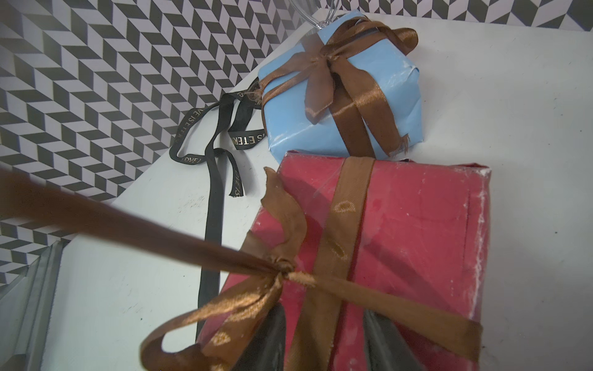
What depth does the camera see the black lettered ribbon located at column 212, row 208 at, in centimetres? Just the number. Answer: 28.8
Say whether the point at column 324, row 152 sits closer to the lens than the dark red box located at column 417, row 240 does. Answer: No
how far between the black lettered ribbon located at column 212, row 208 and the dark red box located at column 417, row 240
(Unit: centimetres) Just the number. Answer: 26.3
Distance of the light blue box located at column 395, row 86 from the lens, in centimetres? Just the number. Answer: 16.1
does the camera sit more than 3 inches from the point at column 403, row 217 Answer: Yes
